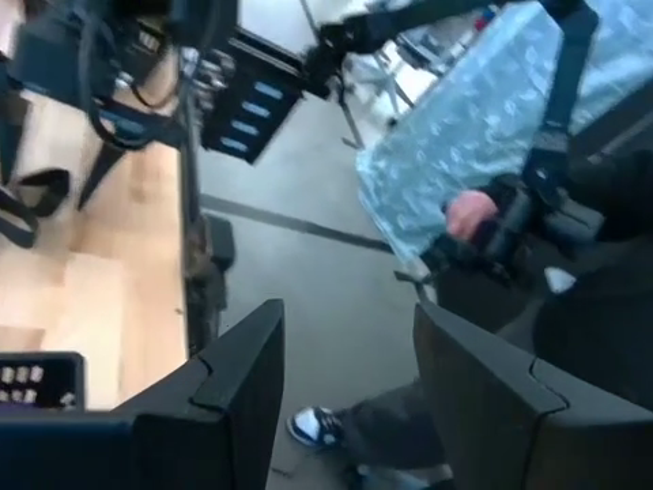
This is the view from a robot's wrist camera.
**Please compute the straight-line distance between the point at (154, 172) and the point at (329, 183). Report lengths in mm.**
1899 millimeters

**distance from camera to the point at (600, 109)? Report lengths in mm.**
1655 millimeters

**What's the distance from my viewpoint to the point at (142, 285)? Report lengths in mm.**
364 millimeters

**The point at (221, 255) is how far from the camera? Report lengths in mm.**
363 millimeters

**How much further from the lens than the point at (188, 241) is the point at (290, 38)? Report lengths in mm.**
2733 millimeters

**Depth reading at the point at (329, 183)? Report lengths in mm.**
2323 millimeters

